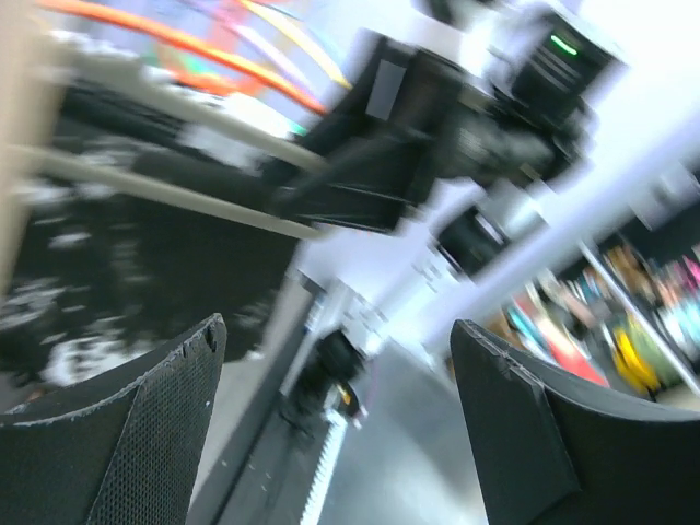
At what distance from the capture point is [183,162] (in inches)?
9.52

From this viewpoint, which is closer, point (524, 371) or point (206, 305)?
point (524, 371)

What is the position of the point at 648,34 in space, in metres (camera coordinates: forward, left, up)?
(0.678, -0.474, 0.368)

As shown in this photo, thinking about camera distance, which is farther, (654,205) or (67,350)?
(654,205)

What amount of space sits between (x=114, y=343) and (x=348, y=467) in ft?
1.564

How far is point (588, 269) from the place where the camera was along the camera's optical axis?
98.7 centimetres

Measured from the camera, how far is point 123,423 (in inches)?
2.99

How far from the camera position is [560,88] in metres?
0.270

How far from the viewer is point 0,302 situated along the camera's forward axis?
278 millimetres

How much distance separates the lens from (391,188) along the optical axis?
26.6 cm

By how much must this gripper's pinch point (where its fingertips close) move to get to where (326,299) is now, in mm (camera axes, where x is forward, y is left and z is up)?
(826, 52, -59)

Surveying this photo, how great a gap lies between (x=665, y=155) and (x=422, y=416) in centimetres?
66.4

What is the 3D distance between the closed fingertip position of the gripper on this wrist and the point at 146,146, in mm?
157

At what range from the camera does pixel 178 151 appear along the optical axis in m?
0.238

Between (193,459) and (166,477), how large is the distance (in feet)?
0.057

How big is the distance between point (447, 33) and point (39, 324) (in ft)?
1.099

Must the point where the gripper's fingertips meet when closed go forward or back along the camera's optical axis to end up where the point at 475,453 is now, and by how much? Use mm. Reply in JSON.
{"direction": "back", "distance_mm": 31}

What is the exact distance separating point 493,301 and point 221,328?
89.2 centimetres

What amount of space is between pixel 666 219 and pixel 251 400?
0.870 metres

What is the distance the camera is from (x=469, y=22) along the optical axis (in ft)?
0.801

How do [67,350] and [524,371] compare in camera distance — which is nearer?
[524,371]

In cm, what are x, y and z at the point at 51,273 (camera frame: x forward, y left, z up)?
(28.3, 19.9, -0.6)

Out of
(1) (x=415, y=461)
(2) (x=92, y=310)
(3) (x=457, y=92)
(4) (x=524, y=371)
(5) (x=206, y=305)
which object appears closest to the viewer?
(4) (x=524, y=371)

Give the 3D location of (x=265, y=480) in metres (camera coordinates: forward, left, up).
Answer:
(0.602, 0.121, -0.305)

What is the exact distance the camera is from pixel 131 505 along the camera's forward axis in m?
0.080

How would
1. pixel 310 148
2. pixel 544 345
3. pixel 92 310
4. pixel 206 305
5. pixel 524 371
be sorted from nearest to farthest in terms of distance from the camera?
pixel 524 371 → pixel 310 148 → pixel 92 310 → pixel 206 305 → pixel 544 345

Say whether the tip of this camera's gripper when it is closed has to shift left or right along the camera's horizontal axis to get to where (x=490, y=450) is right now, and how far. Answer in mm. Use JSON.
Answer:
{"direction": "right", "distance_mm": 38}
